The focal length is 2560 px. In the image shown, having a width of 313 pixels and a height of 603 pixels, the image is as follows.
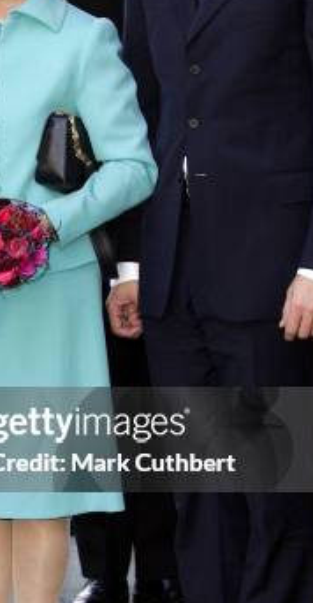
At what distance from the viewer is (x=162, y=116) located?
17.3ft

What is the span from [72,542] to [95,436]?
1.98 metres

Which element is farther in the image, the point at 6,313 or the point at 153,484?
the point at 153,484

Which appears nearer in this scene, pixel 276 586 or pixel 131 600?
pixel 276 586

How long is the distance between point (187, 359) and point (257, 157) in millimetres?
455

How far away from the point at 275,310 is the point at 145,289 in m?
0.32

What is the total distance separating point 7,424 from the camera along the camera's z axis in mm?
5166

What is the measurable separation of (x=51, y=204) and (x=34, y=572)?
0.76 meters

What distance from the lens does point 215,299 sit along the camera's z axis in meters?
5.14

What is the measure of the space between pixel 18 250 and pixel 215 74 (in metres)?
0.54

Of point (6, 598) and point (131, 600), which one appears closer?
point (6, 598)

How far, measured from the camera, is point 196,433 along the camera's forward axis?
5354mm

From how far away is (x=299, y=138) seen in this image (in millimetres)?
5100

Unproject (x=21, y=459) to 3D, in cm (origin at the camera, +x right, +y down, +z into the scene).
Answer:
(-27, 32, 521)

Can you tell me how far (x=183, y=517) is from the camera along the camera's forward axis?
533 cm

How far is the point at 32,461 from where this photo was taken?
17.1ft

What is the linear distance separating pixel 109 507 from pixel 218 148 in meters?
0.77

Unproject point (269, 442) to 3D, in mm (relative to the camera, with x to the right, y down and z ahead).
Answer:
(233, 289, 5270)

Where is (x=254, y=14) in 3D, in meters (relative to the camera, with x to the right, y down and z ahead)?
(0.19, -0.57, 5.08)

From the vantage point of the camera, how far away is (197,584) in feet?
17.5

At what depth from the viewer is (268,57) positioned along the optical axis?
5077 millimetres
